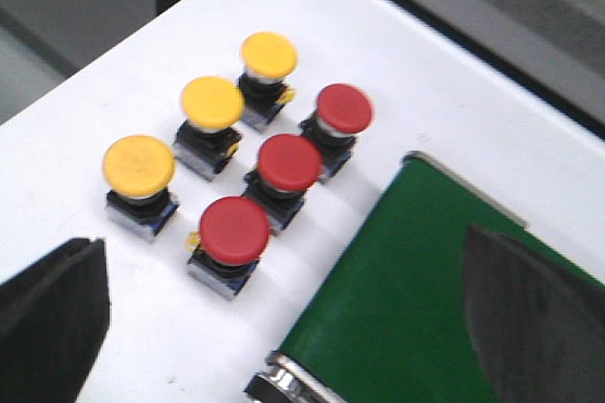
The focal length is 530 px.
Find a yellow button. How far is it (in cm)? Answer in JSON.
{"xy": [137, 162], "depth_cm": 28.9}
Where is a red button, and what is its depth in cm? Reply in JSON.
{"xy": [234, 224], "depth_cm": 28.1}
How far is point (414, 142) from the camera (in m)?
0.42
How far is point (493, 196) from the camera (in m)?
0.41
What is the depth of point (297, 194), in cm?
32.8
